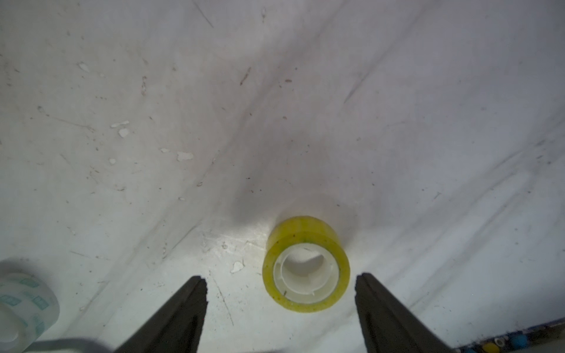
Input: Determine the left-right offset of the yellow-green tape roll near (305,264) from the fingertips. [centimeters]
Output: Roughly 1.6 centimeters right for the yellow-green tape roll near (305,264).
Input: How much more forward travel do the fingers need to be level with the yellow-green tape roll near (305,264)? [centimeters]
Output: Roughly 2.5 centimeters.
